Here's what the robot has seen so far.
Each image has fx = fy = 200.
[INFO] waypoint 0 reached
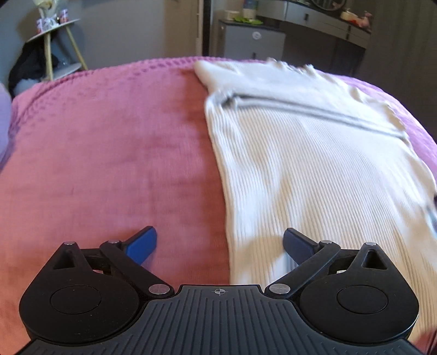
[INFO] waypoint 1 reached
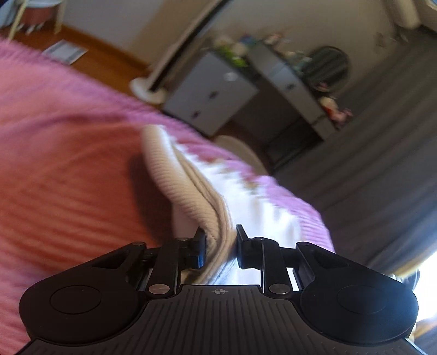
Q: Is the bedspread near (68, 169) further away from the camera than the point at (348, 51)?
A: nope
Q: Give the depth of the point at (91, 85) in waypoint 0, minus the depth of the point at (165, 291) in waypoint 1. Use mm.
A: 246 mm
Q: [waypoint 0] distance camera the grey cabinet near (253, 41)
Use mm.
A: around 1051 mm
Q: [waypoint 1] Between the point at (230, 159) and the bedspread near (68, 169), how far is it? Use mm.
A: around 324 mm
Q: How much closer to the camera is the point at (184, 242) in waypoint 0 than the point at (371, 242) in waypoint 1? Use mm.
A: 794 mm
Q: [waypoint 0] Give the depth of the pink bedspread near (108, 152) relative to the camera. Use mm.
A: around 196 mm
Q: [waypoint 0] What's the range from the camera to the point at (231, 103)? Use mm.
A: around 251 mm
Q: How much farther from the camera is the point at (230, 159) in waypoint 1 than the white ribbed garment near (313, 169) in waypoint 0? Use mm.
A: 239 mm
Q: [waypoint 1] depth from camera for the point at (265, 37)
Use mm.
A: around 1144 mm
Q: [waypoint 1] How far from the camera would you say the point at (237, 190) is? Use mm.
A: around 369 mm
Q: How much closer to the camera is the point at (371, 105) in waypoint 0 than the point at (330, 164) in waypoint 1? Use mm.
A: 1022 mm
